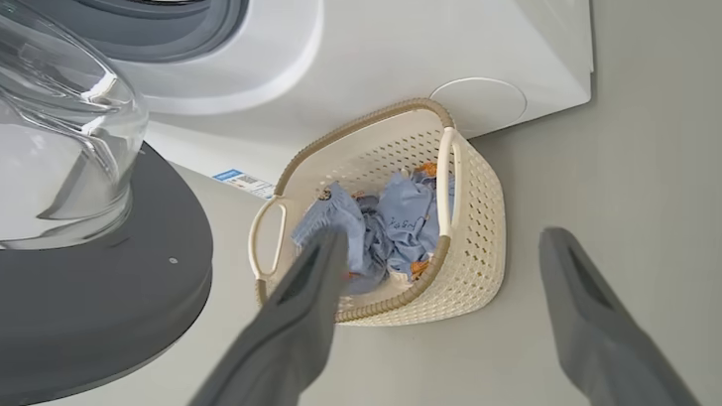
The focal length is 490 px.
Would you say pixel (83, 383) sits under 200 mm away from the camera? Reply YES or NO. NO
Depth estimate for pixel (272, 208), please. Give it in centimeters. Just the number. 63.0
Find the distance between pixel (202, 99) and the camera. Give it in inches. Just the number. 23.9
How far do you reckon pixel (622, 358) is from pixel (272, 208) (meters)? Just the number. 0.580
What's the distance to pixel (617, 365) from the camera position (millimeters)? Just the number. 68
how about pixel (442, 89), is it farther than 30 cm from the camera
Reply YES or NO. YES
